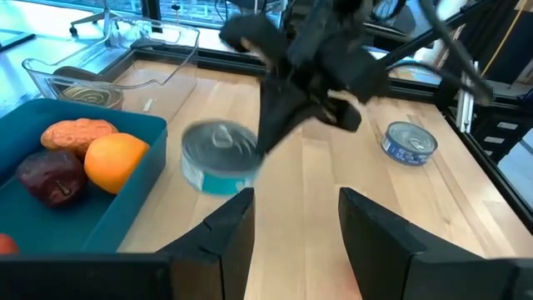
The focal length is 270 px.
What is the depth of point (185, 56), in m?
0.629
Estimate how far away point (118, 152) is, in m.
0.312
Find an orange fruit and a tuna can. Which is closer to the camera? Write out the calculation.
Orange fruit: at (117, 150), depth ≈ 31.3 cm
Tuna can: at (410, 144), depth ≈ 46.3 cm
Compare the depths: 31.3 < 46.3
Closer: orange fruit
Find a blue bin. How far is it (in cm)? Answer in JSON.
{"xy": [39, 225], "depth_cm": 29.8}
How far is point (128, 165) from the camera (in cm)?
31.3
